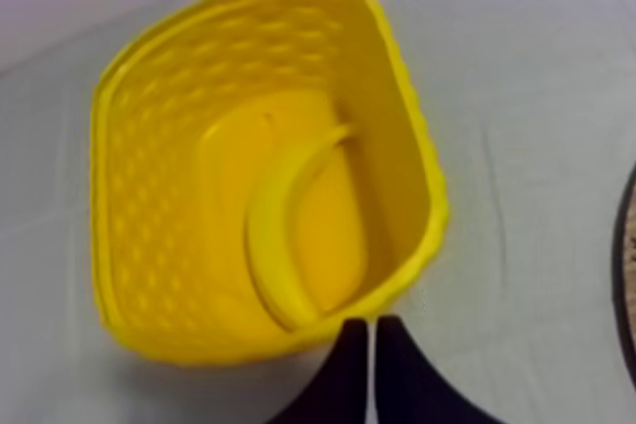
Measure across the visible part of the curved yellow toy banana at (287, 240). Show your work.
True size ≈ 12.8 cm
Endpoints: (275, 316), (303, 142)
Size in pixels = √((303 - 275)² + (316 - 142)²) = 176 px
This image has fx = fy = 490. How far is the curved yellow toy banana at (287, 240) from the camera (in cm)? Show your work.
Depth = focal length · true size / size in pixels = 490 · 12.8 / 176 = 35.6 cm
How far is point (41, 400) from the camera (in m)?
0.326
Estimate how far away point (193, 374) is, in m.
0.324
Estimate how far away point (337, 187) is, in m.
0.354
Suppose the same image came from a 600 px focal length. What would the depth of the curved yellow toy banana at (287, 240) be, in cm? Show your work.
Depth = focal length · true size / size in pixels = 600 · 12.8 / 176 = 43.6 cm
